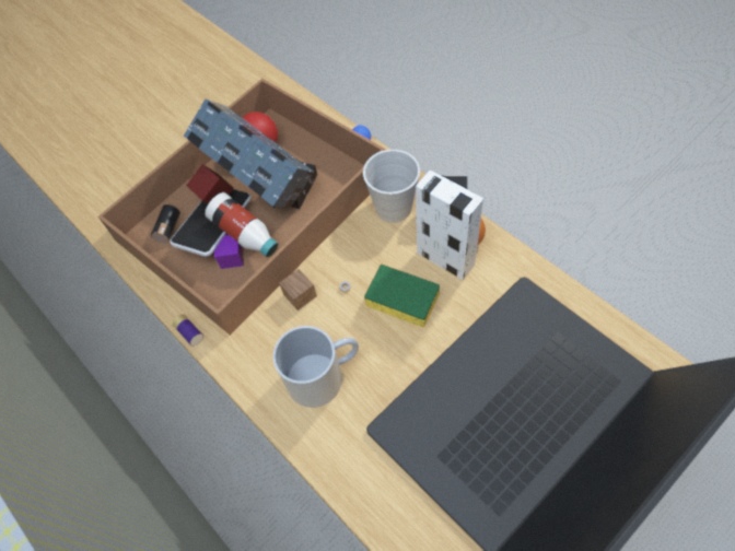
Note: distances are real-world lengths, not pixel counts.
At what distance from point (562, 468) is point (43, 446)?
0.660m

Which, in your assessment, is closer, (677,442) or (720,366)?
(677,442)

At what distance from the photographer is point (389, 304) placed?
100.9 cm

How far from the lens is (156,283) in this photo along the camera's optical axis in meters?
1.097

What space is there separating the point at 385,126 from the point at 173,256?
1.232 metres

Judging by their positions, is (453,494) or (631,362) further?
(631,362)

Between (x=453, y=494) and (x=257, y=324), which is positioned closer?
(x=453, y=494)

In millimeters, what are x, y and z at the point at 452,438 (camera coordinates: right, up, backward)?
(118, -228, -917)

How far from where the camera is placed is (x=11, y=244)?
205.4 centimetres

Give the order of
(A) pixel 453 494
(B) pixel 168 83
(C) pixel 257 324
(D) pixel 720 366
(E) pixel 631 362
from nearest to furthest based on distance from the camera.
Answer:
(D) pixel 720 366
(A) pixel 453 494
(E) pixel 631 362
(C) pixel 257 324
(B) pixel 168 83

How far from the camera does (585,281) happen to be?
1.839 metres

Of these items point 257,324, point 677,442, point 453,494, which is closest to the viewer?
point 677,442

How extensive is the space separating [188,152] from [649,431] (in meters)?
0.861

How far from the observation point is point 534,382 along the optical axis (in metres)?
0.949

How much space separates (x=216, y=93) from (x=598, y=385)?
0.910m

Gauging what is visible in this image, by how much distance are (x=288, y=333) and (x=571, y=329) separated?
16.65 inches

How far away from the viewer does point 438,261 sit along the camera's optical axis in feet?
3.490

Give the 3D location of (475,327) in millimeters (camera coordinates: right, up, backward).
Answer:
(164, -79, -1001)

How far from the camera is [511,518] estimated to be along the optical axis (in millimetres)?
858

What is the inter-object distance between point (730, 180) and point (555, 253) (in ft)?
1.921

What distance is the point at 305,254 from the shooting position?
3.574 feet

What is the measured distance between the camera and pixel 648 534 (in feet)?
4.925

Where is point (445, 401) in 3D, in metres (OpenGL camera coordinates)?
(0.112, -0.182, -0.945)
